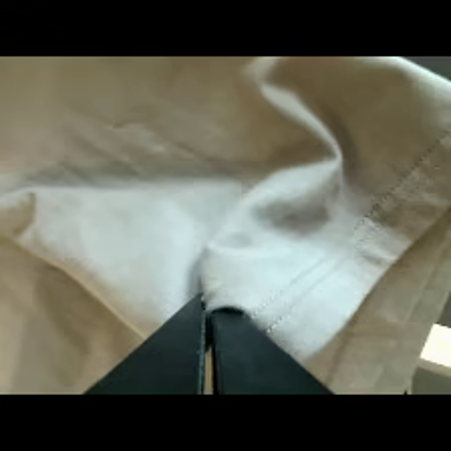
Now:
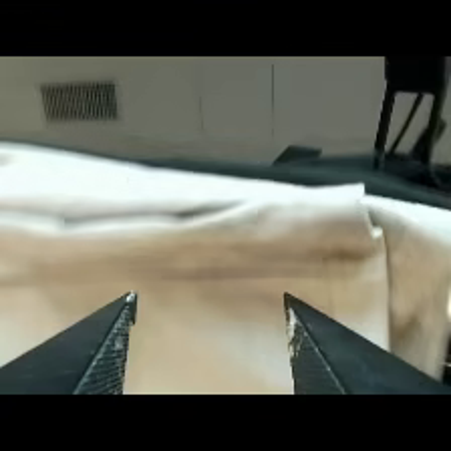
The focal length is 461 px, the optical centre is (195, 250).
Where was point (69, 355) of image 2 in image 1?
on the gripper
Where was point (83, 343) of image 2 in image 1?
on the gripper
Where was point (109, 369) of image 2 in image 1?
on the gripper
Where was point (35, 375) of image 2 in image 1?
on the gripper
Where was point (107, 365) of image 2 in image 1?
on the gripper
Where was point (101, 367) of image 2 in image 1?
on the gripper
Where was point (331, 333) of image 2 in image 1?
on the gripper
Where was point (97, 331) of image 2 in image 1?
on the gripper
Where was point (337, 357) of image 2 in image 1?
on the gripper
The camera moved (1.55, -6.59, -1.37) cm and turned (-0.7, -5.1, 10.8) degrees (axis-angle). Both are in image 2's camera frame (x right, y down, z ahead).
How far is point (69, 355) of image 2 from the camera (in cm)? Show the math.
In image 1: it moves with the camera, so can't triangulate
Depth ≈ 11.5 cm
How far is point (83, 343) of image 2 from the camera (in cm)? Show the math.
In image 1: it moves with the camera, so can't triangulate
Depth ≈ 12.3 cm
